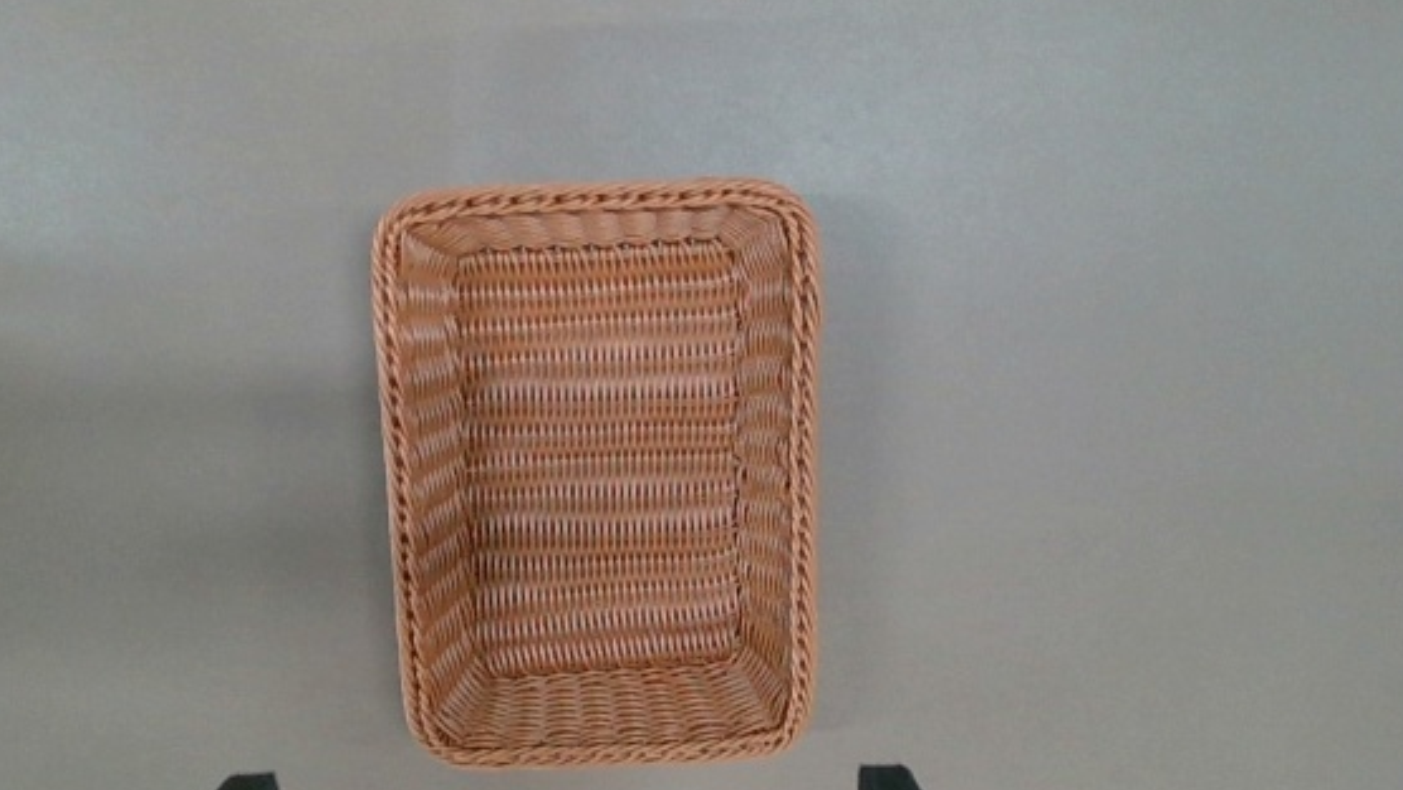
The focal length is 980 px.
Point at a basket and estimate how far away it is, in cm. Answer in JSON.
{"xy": [596, 473], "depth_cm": 61.8}
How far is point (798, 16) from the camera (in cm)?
56.7
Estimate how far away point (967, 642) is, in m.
0.637
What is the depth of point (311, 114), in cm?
58.0
